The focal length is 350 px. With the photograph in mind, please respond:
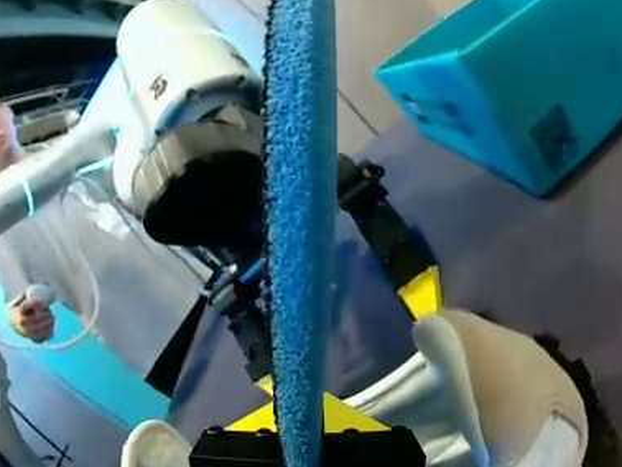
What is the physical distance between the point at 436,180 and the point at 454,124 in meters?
0.096

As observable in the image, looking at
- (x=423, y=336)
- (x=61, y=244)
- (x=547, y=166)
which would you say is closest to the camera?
(x=423, y=336)

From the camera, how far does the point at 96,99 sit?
1514mm

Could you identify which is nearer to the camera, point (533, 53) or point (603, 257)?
point (603, 257)

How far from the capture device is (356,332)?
1.054 ft

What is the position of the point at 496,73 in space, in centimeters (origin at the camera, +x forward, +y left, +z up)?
(21.0, -13.4, 12.1)

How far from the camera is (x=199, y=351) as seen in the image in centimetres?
64.2

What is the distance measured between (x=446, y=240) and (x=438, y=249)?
12 mm

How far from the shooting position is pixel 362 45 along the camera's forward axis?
1.494 m

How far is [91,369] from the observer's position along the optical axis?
1956mm

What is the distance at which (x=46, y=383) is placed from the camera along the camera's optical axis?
1660mm

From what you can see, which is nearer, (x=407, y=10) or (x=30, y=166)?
(x=30, y=166)

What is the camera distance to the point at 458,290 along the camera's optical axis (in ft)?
0.854

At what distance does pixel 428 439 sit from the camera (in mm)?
122

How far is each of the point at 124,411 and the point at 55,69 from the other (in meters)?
5.991

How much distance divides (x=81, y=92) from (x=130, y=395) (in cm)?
626.1

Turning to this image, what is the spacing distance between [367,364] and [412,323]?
0.052m

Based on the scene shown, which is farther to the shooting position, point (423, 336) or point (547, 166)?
point (547, 166)

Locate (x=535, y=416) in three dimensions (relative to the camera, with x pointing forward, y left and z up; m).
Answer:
(0.070, -0.062, -0.048)

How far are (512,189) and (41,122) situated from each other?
24.969ft

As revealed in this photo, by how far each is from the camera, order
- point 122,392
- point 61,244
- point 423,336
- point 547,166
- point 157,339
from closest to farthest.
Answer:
point 423,336, point 547,166, point 61,244, point 157,339, point 122,392

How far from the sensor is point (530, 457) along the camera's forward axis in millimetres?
66

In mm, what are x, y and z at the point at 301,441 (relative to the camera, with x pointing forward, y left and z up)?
(61, 2, -42)
